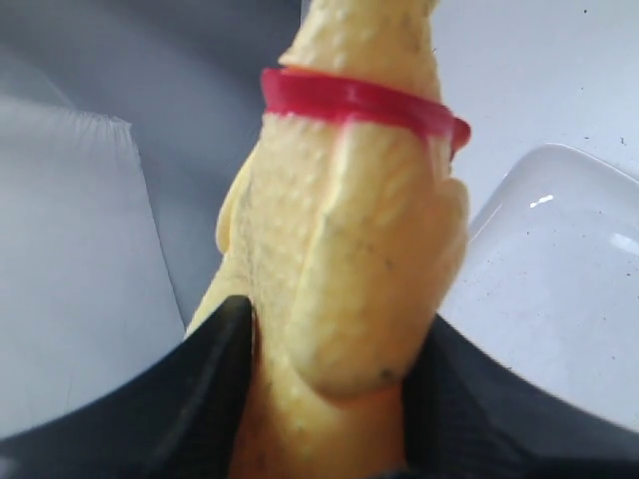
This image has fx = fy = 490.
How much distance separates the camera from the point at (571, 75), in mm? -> approx. 310 mm
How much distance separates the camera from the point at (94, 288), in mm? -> approx. 546 mm
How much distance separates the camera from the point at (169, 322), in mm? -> approx. 568 mm
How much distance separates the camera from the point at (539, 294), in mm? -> approx. 298 mm
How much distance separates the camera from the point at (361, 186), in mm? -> approx. 82 mm
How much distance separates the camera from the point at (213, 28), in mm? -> approx. 657 mm
